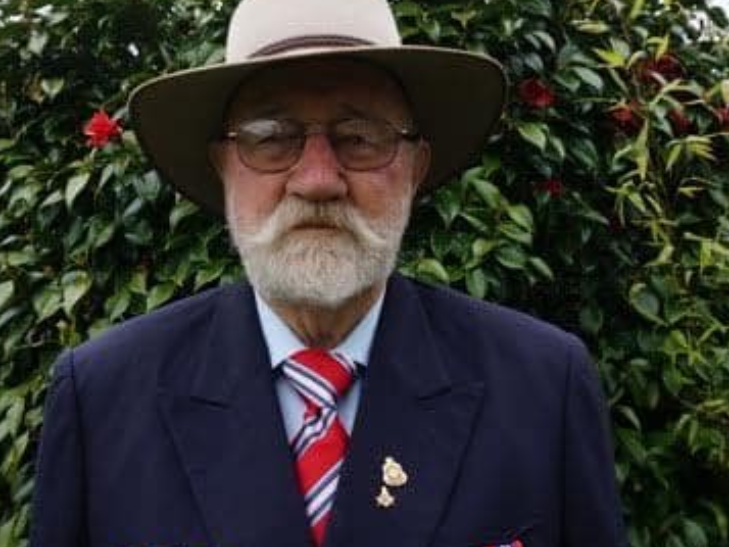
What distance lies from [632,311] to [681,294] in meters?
0.13

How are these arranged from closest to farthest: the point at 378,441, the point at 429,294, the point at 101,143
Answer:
the point at 378,441 → the point at 429,294 → the point at 101,143

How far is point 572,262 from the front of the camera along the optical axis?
2.51 m

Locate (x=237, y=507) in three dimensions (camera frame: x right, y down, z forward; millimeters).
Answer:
(-178, 329, 1280)

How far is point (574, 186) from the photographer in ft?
8.46

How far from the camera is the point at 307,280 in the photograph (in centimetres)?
142

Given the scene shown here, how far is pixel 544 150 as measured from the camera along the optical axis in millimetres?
2398

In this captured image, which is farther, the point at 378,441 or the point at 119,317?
the point at 119,317

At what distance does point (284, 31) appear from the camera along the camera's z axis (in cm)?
148

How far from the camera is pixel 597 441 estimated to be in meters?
1.47

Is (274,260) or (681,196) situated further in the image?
(681,196)

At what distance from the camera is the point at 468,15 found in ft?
8.07

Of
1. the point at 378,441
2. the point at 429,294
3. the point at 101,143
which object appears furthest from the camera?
the point at 101,143

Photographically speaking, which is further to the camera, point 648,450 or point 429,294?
point 648,450

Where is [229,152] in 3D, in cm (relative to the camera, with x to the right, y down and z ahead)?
(-23, -20, 154)

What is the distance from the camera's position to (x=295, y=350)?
147 centimetres

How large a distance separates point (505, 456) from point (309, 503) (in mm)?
299

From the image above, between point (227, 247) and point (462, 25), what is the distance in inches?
34.0

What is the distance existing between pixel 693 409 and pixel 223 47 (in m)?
1.54

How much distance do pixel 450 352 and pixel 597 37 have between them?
1.48m

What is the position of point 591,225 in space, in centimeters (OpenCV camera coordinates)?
(60, -13, 249)

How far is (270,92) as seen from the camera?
1467mm

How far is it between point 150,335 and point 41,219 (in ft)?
3.52
